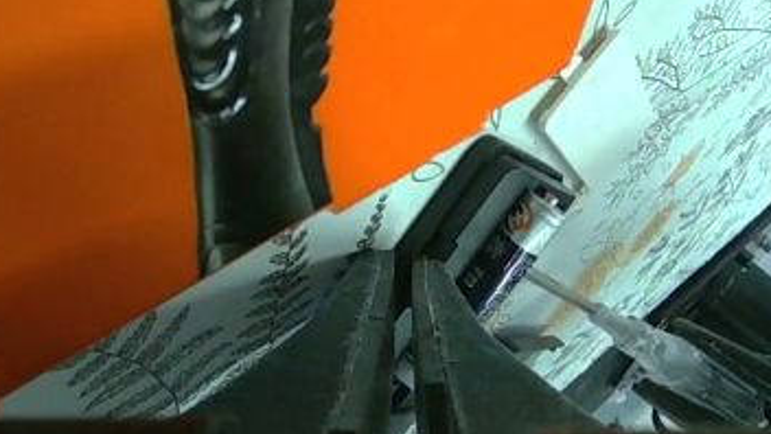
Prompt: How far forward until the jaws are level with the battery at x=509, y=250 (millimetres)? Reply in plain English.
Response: Around 6 millimeters to go.

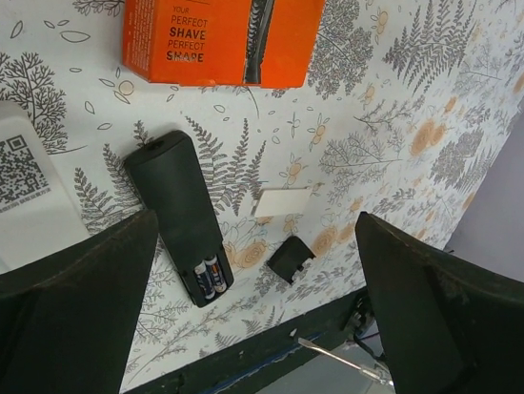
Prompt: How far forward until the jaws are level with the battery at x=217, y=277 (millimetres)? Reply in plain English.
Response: Around 38 millimeters to go.

